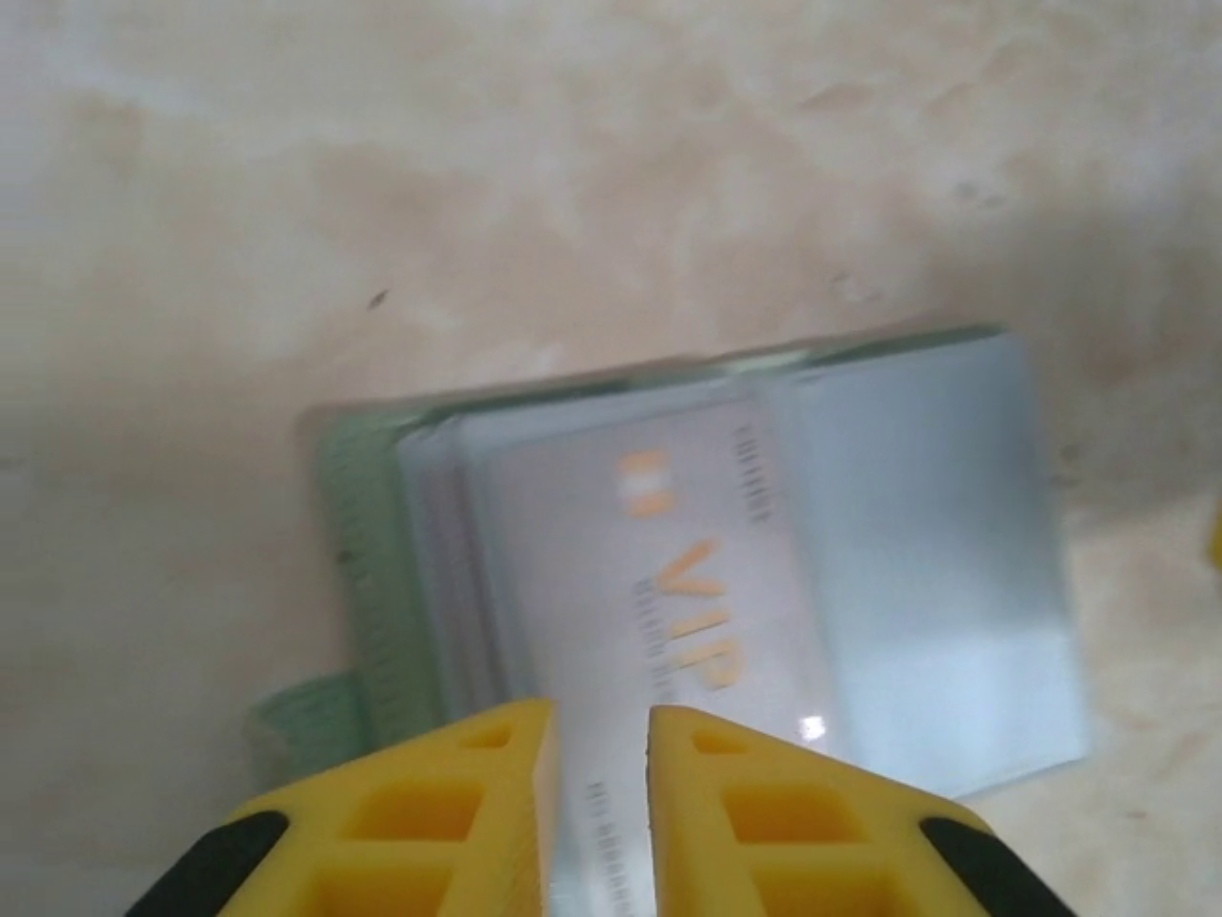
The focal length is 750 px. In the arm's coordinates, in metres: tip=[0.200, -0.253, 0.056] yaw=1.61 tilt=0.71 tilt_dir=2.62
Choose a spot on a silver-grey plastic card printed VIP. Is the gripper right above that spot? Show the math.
Silver-grey plastic card printed VIP: at (650, 574)
Going straight down, the gripper lands at: (514, 693)
Offset right in the image ≈ 0.025 m
Offset up in the image ≈ 0.020 m
Image right, in the arm's axes = (cos(yaw), sin(yaw)) = (cos(1.61), sin(1.61)) = (-0.039, 0.999)
Image up, in the arm's axes = (-sin(yaw), cos(yaw)) = (-0.999, -0.039)
Move = offset right × image right + offset up × image up = 0.025 × (-0.039, 0.999) + 0.020 × (-0.999, -0.039) = (-0.021, 0.024) m
Goal = tip + move = (0.200, -0.253) + (-0.021, 0.024) = (0.179, -0.229) m
Distance to move = √((-0.021)² + 0.024²) = 0.032 m
Lined up (within 0.02 m)? 0.032 ≥ 0.02, so no
